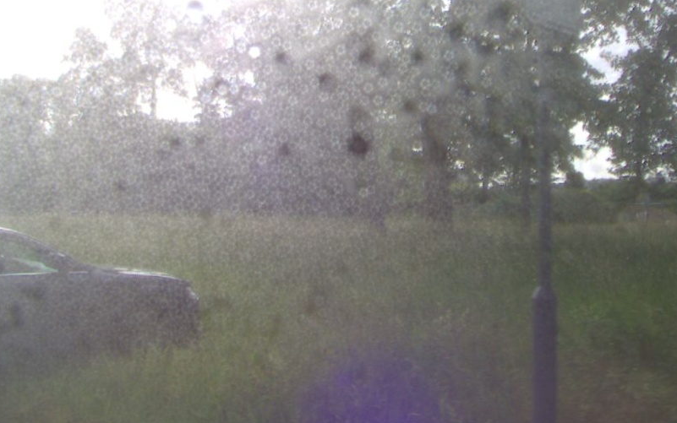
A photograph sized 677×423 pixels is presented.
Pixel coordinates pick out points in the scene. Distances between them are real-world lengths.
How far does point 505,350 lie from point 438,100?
87.3ft

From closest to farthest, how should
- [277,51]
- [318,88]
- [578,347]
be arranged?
[578,347]
[318,88]
[277,51]

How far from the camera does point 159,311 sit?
7.90m

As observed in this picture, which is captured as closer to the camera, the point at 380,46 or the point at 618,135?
the point at 618,135

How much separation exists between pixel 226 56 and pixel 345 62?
4428cm

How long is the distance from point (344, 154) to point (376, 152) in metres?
4.49

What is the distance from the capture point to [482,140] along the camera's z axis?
33.6 metres

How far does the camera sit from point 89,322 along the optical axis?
290 inches

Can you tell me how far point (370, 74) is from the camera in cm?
2732

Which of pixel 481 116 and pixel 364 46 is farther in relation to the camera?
pixel 481 116

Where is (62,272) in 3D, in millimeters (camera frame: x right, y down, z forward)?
(-2477, 522, 7291)

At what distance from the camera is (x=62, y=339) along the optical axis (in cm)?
715

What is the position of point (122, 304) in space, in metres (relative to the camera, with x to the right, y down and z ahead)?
(-2.01, 0.82, 7.57)

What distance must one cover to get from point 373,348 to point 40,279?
3277 millimetres

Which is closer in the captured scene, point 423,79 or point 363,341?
point 363,341

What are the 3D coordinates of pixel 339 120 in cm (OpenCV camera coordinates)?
(-2, -296, 2794)

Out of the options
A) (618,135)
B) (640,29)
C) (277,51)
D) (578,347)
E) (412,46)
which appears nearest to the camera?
(578,347)

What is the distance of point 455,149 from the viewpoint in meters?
35.4

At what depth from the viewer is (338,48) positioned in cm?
2641

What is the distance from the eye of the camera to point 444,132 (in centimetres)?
3022

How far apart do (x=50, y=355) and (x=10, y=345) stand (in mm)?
382

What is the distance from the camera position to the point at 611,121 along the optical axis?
18895 millimetres

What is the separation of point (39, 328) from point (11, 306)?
0.33m
